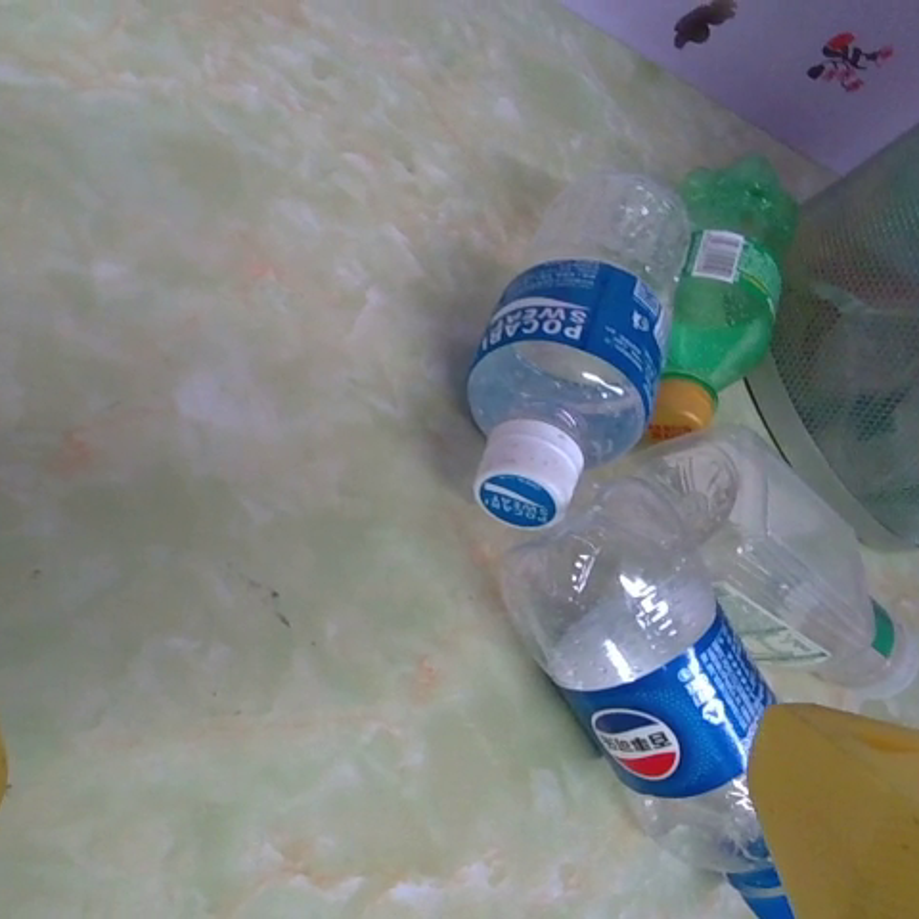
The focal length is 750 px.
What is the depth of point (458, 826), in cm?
21.8
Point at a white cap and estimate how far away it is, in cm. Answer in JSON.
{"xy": [529, 470], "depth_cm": 22.5}
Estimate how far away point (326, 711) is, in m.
0.208
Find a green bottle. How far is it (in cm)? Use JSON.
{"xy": [741, 211], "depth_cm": 34.9}
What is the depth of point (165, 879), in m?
0.172
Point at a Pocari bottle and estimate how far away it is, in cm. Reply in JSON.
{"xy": [563, 378], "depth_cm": 23.8}
